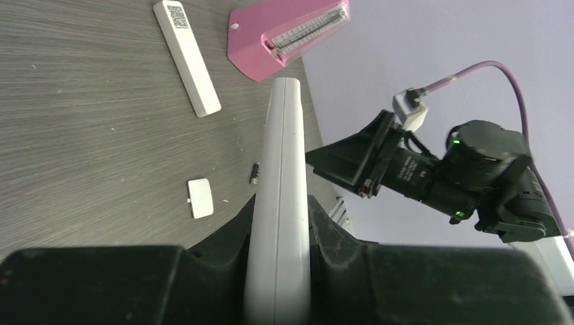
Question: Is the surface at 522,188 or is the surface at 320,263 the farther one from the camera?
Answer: the surface at 522,188

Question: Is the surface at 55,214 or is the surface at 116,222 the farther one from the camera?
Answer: the surface at 116,222

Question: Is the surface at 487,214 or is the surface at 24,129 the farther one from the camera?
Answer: the surface at 487,214

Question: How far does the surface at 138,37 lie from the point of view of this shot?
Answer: 34 centimeters

